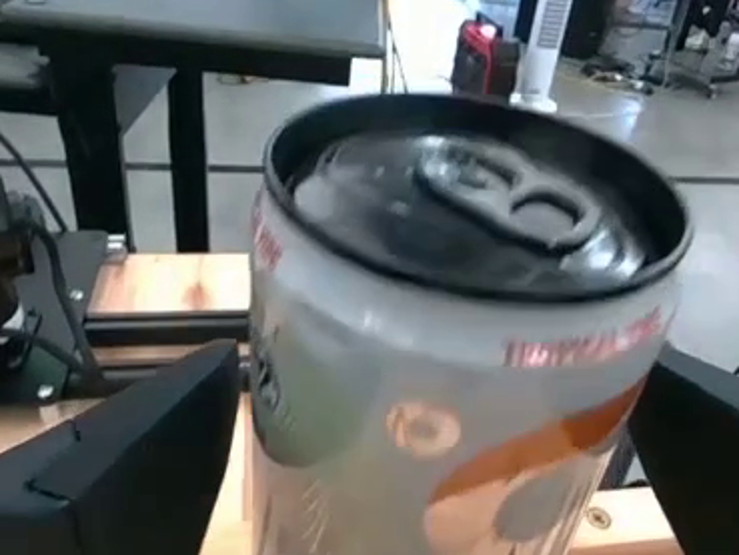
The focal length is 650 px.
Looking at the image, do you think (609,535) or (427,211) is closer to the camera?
(427,211)

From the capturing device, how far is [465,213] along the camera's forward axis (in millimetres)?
78

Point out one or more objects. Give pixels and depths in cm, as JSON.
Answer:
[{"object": "white-and-orange can", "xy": [463, 347], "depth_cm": 6.7}]

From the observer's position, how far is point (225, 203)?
2.38 m

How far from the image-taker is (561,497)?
0.08m

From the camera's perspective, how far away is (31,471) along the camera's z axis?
6.3 cm

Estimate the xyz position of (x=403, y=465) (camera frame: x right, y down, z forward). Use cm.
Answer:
(0.4, 2.2, 7.6)

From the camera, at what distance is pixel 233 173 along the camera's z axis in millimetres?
2583

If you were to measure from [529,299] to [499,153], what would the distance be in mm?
32

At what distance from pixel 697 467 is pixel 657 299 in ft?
0.09

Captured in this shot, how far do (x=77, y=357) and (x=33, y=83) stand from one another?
0.49m

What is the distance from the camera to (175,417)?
80mm

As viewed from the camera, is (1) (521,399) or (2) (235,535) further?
(2) (235,535)

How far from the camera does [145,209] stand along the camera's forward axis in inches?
89.02

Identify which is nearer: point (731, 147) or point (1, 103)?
point (1, 103)

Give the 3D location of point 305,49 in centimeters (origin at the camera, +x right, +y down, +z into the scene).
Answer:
(-7.6, -27.1, 75.4)

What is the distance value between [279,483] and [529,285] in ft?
0.15

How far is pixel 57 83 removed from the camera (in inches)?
31.32
